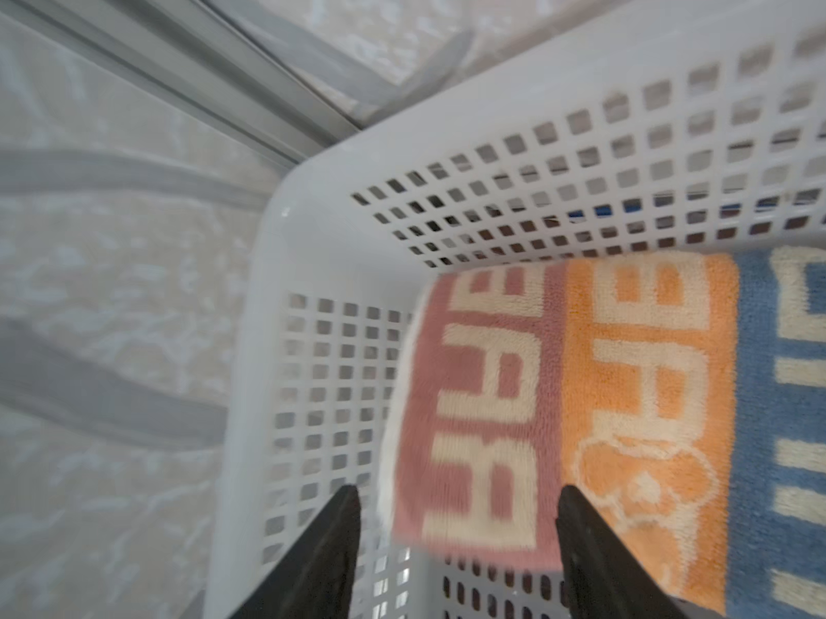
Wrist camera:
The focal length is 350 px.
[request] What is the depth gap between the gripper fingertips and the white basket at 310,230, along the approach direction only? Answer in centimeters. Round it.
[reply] roughly 10 cm
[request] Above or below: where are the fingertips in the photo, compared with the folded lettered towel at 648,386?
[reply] below
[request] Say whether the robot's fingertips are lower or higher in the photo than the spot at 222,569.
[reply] higher
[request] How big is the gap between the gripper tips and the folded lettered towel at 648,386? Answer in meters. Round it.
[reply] roughly 0.09 m
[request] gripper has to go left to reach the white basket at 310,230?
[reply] yes
